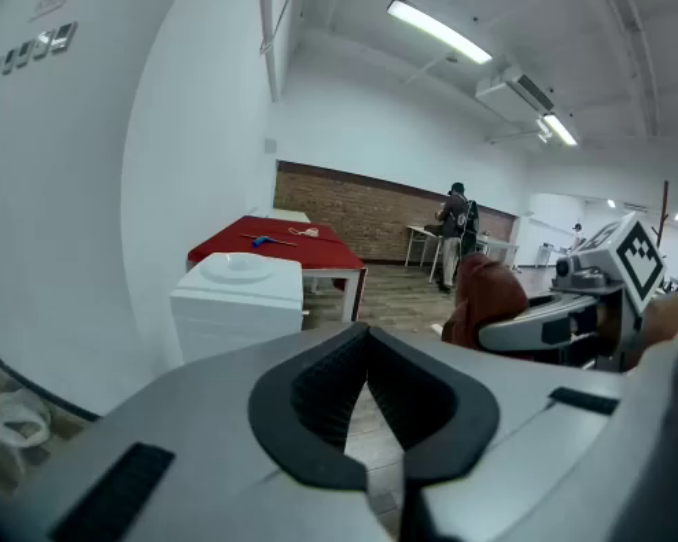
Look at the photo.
### distance from camera to the surface at <524, 163>?
[A] 1.01 m [B] 2.21 m [C] 3.27 m [D] 1.49 m
C

### How far is the surface at <397, 273> from me, looking through this camera?
[A] 3.10 m [B] 5.76 m
A

### Estimate the depth separation of the surface at <268, 207> relative to the surface at <529, 336>.
[A] 2.52 m [B] 0.94 m [C] 1.54 m
A

### Need depth of the surface at <520, 109> from the camera.
[A] 0.79 m [B] 1.63 m [C] 3.35 m
B

### What is the depth value of the surface at <549, 183>?
[A] 4.51 m [B] 3.05 m
B

